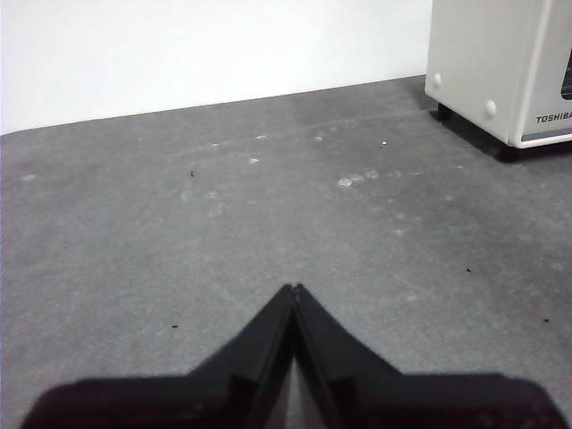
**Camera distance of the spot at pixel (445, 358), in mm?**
That's 245mm.

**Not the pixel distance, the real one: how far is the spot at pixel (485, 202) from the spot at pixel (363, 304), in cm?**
The distance is about 17.9cm.

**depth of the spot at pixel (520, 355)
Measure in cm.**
24.3cm from the camera.

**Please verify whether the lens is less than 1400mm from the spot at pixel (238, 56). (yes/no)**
Yes

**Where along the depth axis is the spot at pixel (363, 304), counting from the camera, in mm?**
Looks like 288mm.

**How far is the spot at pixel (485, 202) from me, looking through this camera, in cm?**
I'd say 38.4cm.

